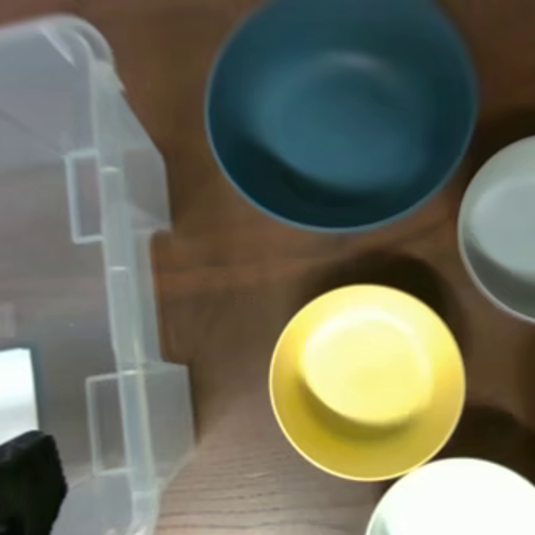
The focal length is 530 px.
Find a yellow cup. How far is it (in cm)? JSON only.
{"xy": [367, 385], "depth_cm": 36.6}
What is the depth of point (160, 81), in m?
0.409
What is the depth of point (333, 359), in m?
0.370
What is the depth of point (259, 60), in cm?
36.0
